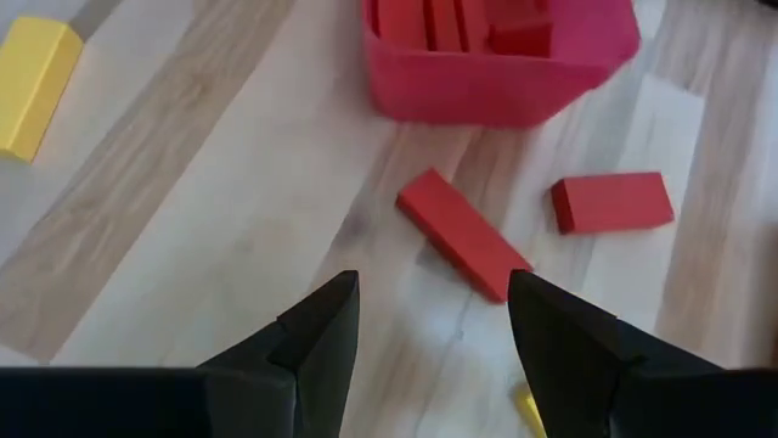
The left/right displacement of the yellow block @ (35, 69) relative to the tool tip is 19 cm left.
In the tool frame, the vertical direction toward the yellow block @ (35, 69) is up.
